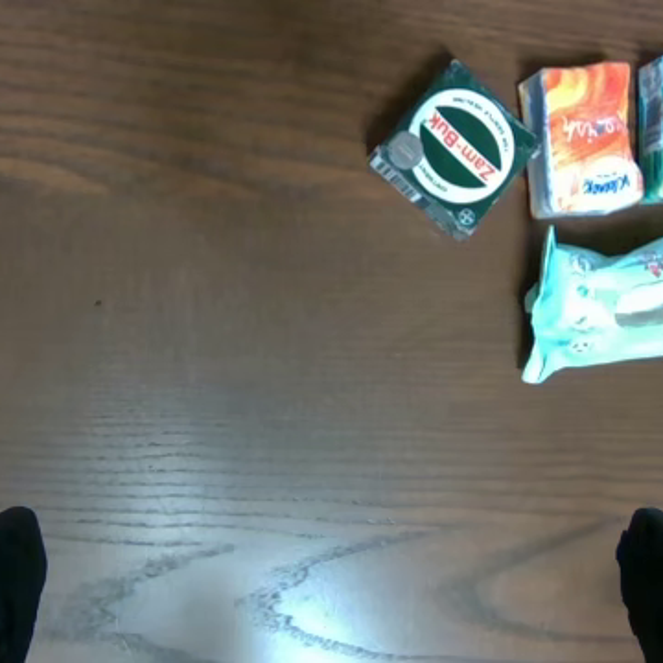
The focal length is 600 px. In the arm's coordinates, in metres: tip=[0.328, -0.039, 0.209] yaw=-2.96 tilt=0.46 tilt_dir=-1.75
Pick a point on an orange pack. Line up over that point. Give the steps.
Orange pack: at (586, 175)
Spot straight below the gripper: (249, 385)
Gap right in the picture: about 0.165 m
Gap up in the picture: about 0.109 m
Picture right, in the arm's axes = (cos(yaw), sin(yaw)) = (cos(-2.96), sin(-2.96)) = (-0.984, -0.181)
Picture up, in the arm's axes = (-sin(yaw), cos(yaw)) = (0.181, -0.984)
Move = gap right * picture right + gap up * picture up = 0.165 * (-0.984, -0.181) + 0.109 * (0.181, -0.984) = (-0.143, -0.137) m
Goal = tip + move = (0.328, -0.039) + (-0.143, -0.137) = (0.185, -0.176) m
Distance to move = sqrt((-0.143)^2 + (-0.137)^2) = 0.198 m
Lined up already (within 0.02 m)? 0.198 >= 0.02, so no
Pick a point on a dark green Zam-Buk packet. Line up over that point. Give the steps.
Dark green Zam-Buk packet: at (459, 148)
Spot straight below the gripper: (249, 385)
Gap right in the picture: about 0.100 m
Gap up in the picture: about 0.121 m
Picture right, in the arm's axes = (cos(yaw), sin(yaw)) = (cos(-2.96), sin(-2.96)) = (-0.984, -0.181)
Picture up, in the arm's axes = (-sin(yaw), cos(yaw)) = (0.181, -0.984)
Move = gap right * picture right + gap up * picture up = 0.100 * (-0.984, -0.181) + 0.121 * (0.181, -0.984) = (-0.076, -0.137) m
Goal = tip + move = (0.328, -0.039) + (-0.076, -0.137) = (0.252, -0.176) m
Distance to move = sqrt((-0.076)^2 + (-0.137)^2) = 0.157 m
Lined up already (within 0.02 m)? 0.157 >= 0.02, so no
